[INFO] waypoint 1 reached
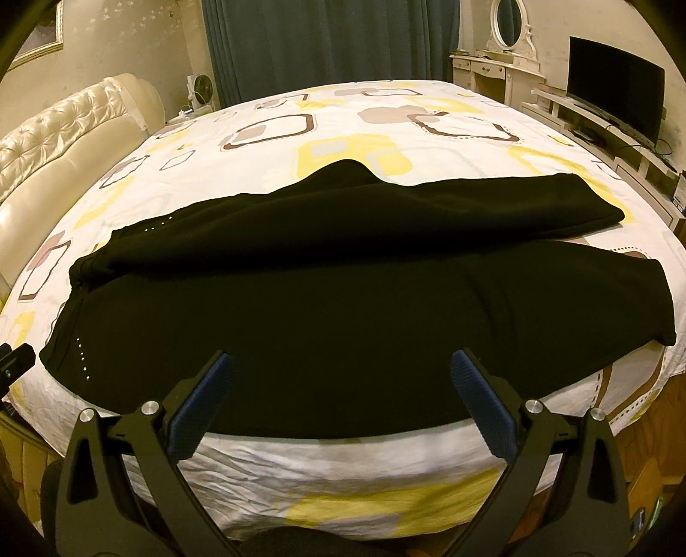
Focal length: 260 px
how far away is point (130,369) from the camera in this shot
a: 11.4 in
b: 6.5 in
b
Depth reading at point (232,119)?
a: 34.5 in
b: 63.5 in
a
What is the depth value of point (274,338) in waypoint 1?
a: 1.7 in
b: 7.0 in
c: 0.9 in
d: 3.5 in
b
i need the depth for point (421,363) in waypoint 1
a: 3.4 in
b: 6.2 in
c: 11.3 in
b
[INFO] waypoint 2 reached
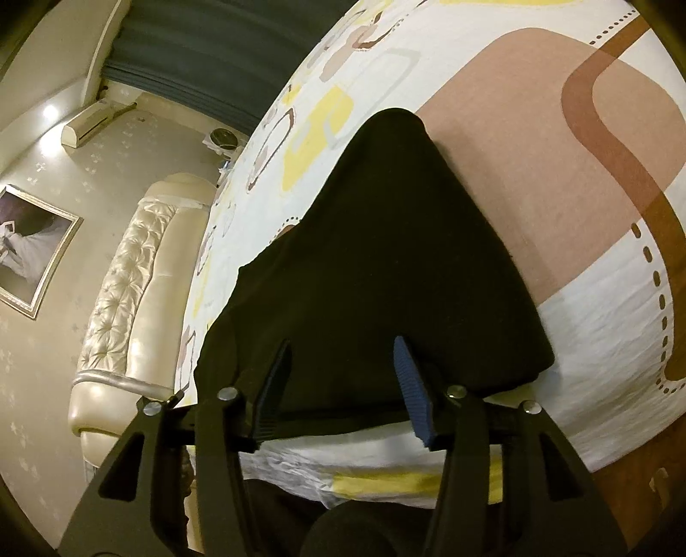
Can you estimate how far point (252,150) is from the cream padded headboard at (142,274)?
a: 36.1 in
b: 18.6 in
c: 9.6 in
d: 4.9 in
a
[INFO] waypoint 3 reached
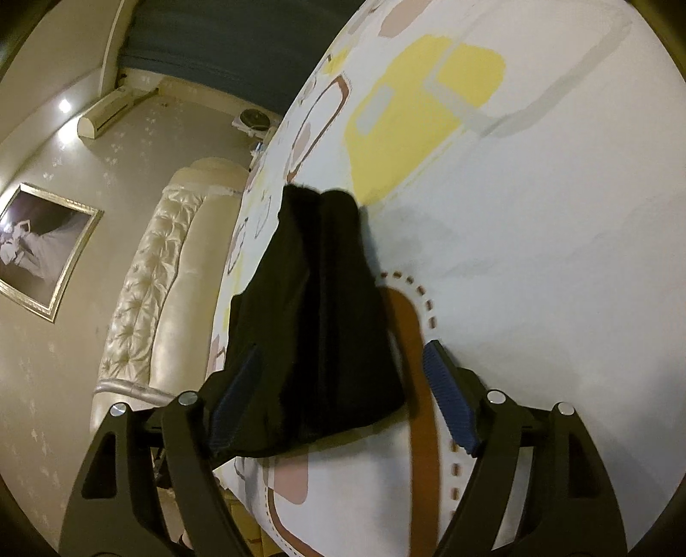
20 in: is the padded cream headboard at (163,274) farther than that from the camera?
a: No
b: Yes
b
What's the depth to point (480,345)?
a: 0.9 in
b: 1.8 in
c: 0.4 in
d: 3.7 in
d
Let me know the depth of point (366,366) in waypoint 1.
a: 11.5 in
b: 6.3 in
b
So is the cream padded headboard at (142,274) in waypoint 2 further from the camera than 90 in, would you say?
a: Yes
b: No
b
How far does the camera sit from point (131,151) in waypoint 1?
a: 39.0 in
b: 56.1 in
a
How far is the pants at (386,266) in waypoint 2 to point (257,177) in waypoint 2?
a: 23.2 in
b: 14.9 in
a
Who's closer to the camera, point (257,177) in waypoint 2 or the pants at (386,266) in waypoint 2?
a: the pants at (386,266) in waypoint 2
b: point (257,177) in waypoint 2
a
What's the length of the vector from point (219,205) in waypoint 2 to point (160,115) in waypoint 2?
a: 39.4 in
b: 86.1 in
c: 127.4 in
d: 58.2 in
b
